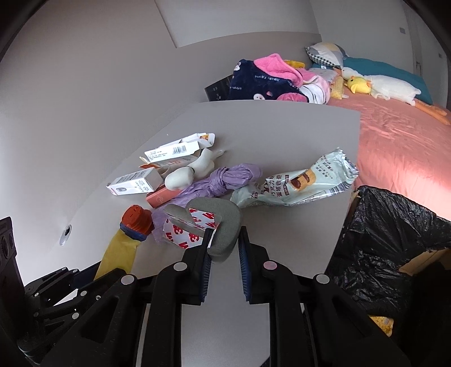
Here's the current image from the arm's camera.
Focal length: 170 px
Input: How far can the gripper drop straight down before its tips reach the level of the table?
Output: The tips are 43 millimetres up.
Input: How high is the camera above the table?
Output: It's 157 millimetres up.
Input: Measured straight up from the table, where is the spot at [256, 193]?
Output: It's 30 millimetres up.
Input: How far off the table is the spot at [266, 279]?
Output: It's 74 millimetres up.
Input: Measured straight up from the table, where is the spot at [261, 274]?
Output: Its height is 73 millimetres.
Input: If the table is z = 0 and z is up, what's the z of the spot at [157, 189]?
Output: It's 21 millimetres up.
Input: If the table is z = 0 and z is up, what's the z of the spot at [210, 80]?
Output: Its height is 52 millimetres.
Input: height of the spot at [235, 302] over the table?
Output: Its height is 0 millimetres.
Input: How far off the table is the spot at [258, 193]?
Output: Its height is 28 millimetres.
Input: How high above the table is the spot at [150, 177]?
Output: Its height is 40 millimetres.
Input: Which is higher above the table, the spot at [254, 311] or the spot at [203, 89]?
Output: The spot at [203, 89] is higher.
